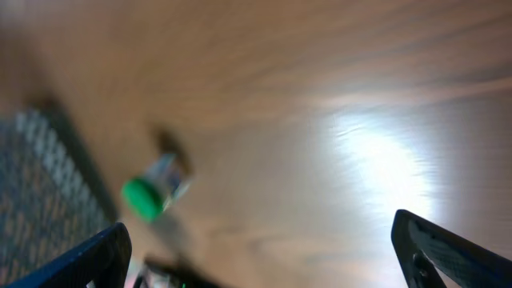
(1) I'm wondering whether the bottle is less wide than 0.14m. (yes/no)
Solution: Yes
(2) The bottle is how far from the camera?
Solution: Approximately 0.365m
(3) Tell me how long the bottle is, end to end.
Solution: Approximately 0.096m
